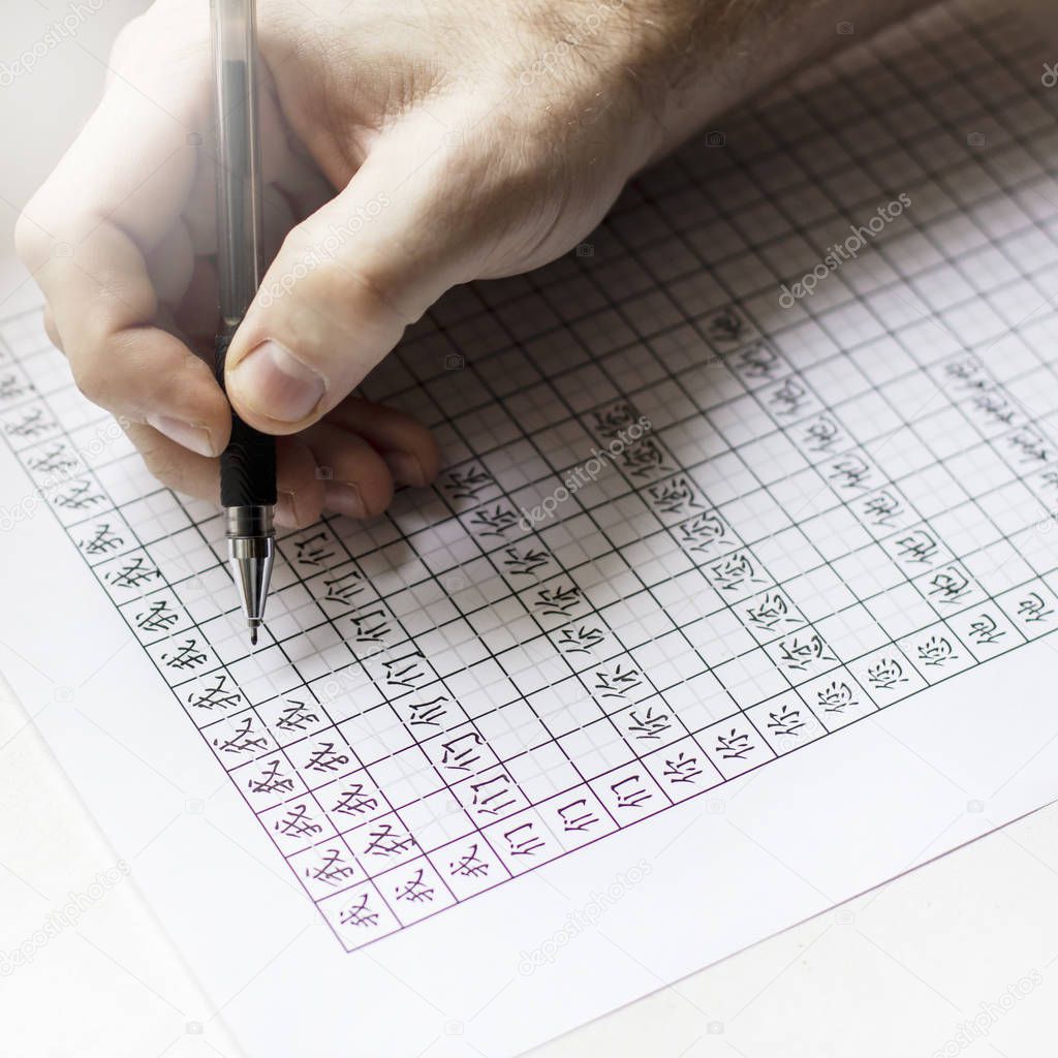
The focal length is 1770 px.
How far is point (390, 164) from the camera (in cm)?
33.1
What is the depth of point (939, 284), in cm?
39.9
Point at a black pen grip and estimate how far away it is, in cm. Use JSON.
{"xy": [244, 452], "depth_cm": 33.7}
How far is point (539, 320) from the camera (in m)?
0.396
